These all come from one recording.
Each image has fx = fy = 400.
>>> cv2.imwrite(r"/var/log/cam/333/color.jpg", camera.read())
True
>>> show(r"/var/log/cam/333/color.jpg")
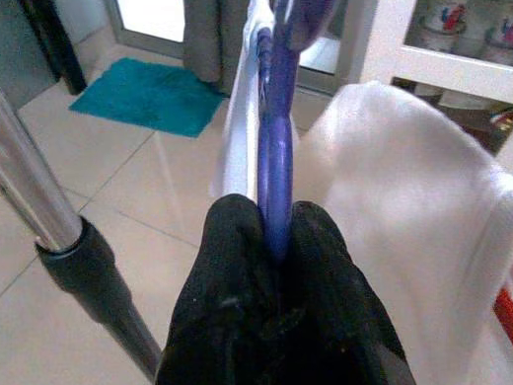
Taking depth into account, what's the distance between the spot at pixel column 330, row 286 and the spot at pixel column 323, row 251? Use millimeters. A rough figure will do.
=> 8 mm
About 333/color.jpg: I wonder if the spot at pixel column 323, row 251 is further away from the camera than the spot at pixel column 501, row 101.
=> No
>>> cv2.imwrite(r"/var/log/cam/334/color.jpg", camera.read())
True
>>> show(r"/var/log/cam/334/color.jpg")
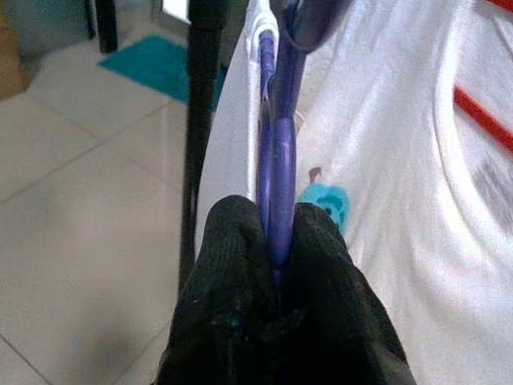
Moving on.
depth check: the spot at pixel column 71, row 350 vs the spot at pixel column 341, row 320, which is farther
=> The spot at pixel column 71, row 350
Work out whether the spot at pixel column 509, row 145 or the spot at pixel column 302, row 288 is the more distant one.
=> The spot at pixel column 509, row 145
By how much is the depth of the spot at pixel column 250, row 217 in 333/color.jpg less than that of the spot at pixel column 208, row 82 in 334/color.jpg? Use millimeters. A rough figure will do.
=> 249 mm
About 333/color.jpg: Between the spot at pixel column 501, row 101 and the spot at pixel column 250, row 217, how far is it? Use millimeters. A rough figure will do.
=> 843 mm
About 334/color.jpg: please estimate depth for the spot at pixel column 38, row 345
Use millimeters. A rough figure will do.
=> 803 mm
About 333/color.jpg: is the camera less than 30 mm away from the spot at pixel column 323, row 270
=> No
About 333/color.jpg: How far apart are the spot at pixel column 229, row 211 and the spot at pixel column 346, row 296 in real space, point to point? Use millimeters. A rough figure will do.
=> 28 mm
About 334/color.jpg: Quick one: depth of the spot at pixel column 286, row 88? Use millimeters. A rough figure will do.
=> 75 mm
